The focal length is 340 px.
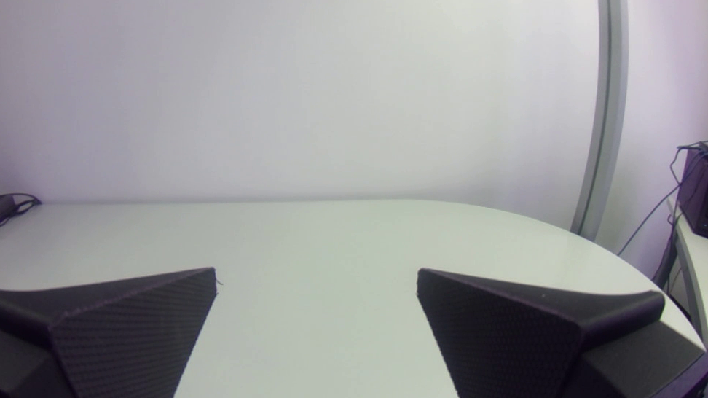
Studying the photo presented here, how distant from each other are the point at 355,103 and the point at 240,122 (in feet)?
0.842

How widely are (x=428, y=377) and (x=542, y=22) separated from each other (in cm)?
78.2

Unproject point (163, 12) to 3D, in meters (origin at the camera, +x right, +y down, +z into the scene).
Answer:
(-0.413, -0.418, 0.565)

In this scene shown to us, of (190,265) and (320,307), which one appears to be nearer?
(320,307)

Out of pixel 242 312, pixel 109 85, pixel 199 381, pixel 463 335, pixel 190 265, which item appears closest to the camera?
pixel 463 335

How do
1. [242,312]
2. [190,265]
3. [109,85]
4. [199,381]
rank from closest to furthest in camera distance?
[199,381] → [242,312] → [190,265] → [109,85]

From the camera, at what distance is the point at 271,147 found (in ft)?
2.381

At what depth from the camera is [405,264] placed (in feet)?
1.774

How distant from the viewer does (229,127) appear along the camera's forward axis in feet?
2.288

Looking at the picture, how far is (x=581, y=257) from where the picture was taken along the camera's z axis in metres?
0.526

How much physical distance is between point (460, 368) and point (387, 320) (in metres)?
0.358

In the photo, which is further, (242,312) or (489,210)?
(489,210)

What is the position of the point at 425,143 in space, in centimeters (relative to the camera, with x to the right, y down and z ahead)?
(16.3, -12.4, 74.4)

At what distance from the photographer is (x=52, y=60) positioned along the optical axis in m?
0.560

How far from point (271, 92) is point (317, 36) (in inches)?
6.17

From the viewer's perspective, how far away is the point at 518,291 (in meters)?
0.069

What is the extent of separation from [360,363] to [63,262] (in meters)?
0.618

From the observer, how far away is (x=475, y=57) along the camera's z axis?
663 mm

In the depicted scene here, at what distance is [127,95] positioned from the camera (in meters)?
0.638

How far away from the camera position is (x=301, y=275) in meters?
0.515

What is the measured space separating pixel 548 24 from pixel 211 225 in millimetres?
917

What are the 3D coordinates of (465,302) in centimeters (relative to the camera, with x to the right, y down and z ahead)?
(3.1, 2.8, 8.5)

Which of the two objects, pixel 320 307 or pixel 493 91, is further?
pixel 493 91
